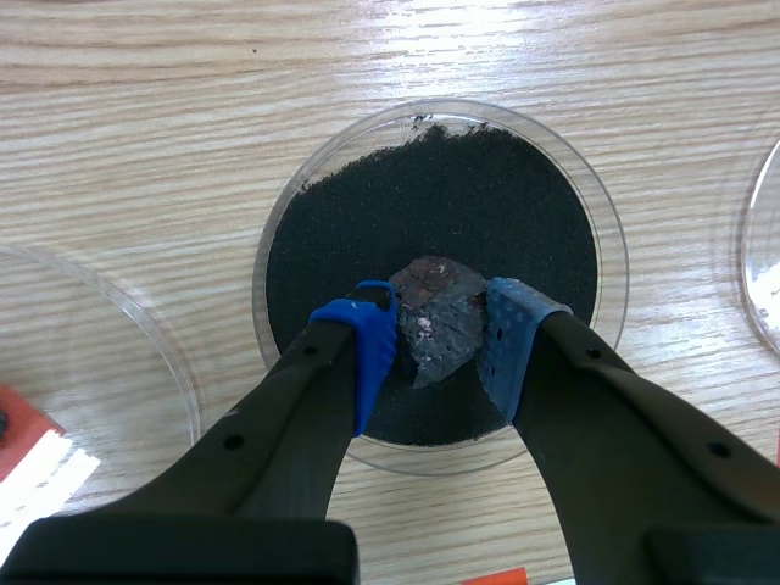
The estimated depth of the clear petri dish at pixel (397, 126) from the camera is 11.8 cm.
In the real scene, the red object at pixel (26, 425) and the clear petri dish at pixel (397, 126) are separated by 12.3 cm, point to point.
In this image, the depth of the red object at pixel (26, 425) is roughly 12.3 cm.
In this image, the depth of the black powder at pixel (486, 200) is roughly 12.3 cm.
